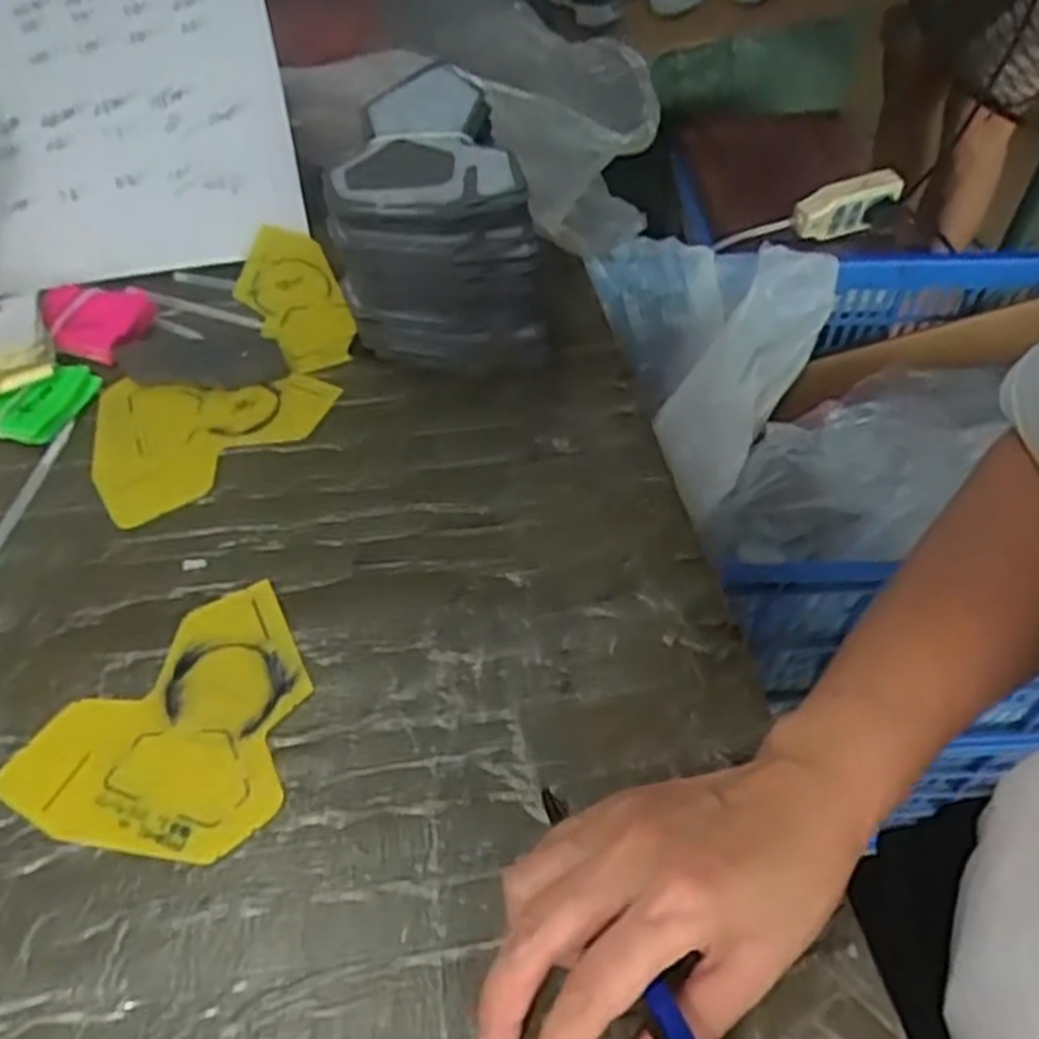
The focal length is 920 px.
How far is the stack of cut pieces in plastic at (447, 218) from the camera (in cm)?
51.9
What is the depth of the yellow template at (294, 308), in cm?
56.4
